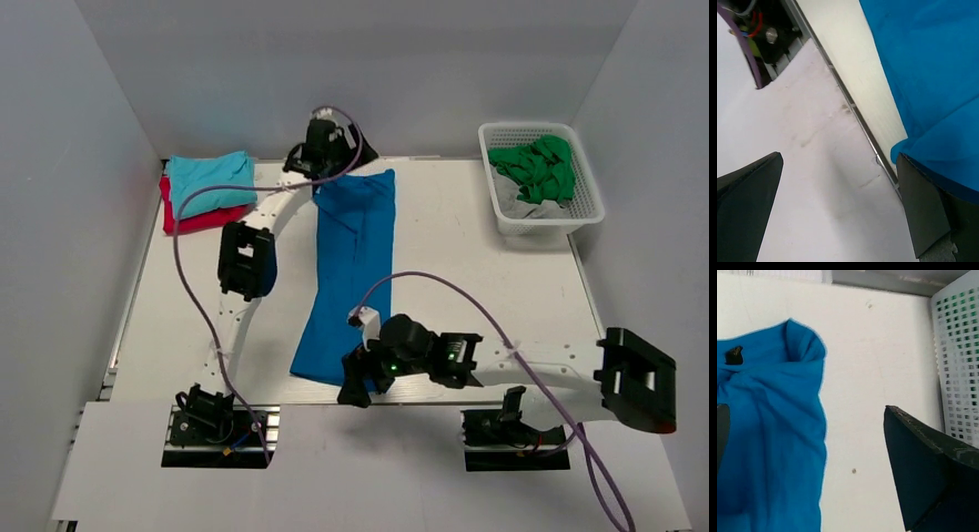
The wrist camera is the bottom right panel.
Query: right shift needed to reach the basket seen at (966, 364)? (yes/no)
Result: Yes.
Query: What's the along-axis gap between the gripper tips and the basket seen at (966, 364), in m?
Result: 0.189 metres.
